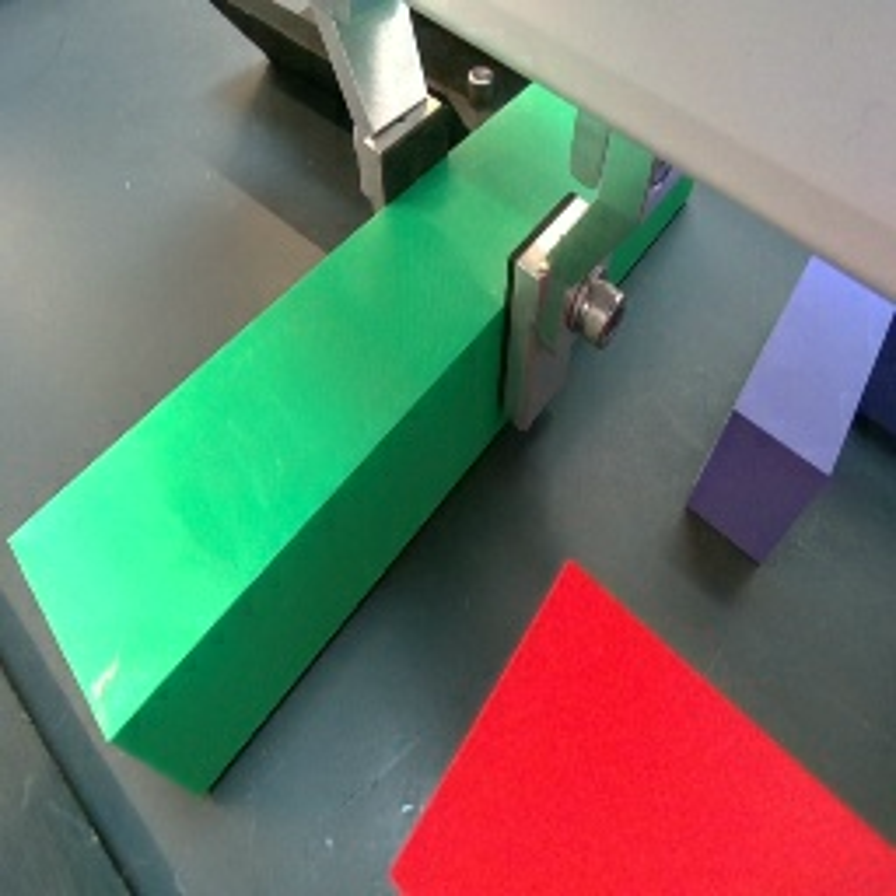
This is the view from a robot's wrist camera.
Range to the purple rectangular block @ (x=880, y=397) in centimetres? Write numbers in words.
fourteen centimetres

